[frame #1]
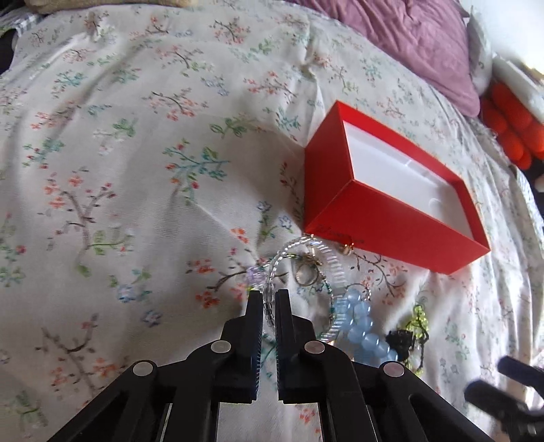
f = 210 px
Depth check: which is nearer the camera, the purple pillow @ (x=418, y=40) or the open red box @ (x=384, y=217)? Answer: The open red box
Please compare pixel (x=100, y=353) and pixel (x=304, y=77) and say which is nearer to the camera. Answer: Pixel (x=100, y=353)
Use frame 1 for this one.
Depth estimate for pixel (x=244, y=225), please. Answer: 15.4 cm
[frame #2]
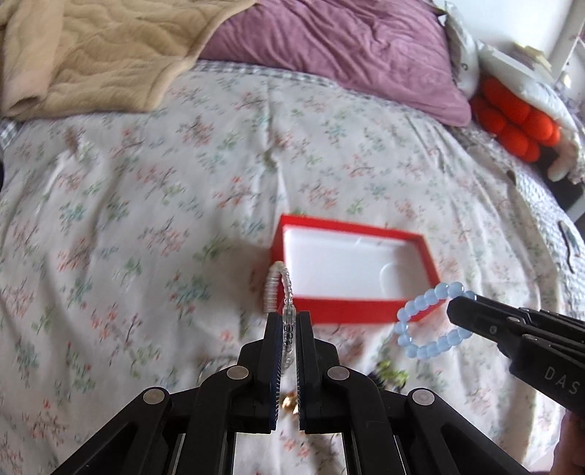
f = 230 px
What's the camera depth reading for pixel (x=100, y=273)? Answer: 23.7 cm
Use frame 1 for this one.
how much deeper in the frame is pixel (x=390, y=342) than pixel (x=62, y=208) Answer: 3.6 cm
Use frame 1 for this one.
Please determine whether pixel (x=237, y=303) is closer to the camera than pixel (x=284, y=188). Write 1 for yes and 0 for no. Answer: 1
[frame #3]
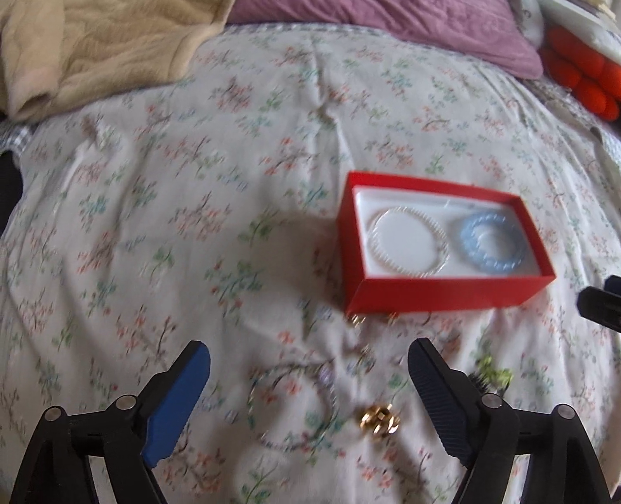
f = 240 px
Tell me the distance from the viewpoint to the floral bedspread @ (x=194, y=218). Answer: 24.0 cm
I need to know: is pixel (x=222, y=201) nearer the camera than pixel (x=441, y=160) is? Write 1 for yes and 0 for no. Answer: 1
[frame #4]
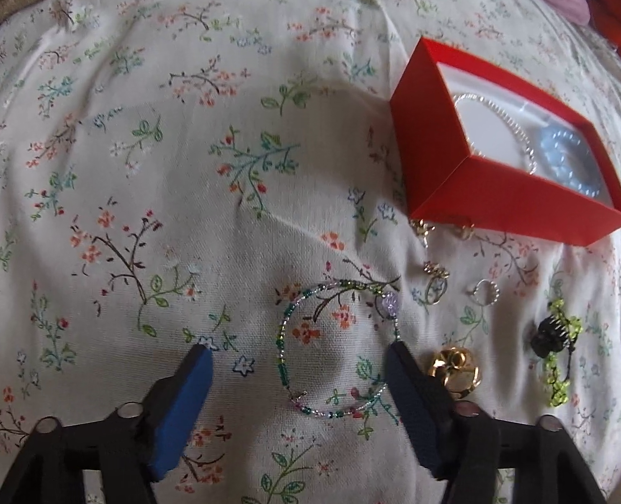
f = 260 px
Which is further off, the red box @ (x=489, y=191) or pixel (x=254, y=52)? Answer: Pixel (x=254, y=52)
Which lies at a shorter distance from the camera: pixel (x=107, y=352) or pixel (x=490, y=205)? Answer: Pixel (x=107, y=352)
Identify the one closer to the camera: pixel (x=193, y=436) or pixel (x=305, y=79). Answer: Pixel (x=193, y=436)
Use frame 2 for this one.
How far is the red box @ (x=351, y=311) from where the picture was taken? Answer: 24.9 cm
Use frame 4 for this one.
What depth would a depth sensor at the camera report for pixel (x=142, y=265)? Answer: 13.1 cm
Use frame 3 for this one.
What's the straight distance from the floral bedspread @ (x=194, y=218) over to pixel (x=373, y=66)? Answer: 32.7 cm
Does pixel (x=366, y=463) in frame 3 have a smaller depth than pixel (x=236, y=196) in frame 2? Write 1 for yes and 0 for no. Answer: 1
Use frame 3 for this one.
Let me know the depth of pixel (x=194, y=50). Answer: 32.5 cm
